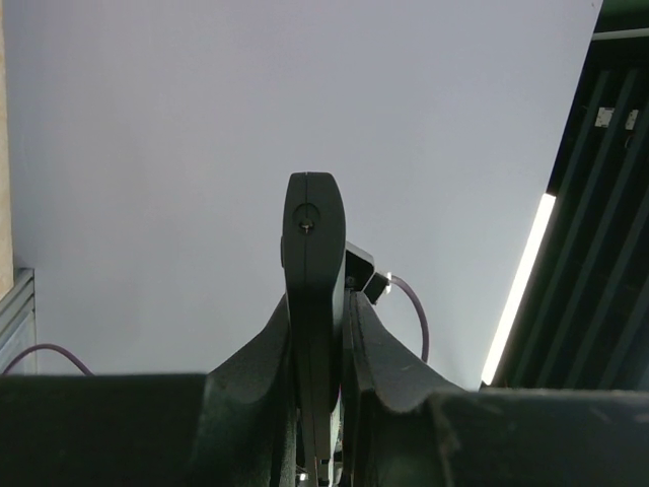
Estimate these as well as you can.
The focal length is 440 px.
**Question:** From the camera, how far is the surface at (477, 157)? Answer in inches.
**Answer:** About 32.2 in.

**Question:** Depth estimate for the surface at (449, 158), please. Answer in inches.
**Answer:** About 31.7 in.

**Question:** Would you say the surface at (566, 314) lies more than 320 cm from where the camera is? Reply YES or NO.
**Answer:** NO.

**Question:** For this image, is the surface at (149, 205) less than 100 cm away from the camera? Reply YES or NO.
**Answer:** YES.

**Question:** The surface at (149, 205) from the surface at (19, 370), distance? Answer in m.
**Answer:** About 0.330 m.

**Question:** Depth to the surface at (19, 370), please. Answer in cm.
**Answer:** About 68.7 cm.

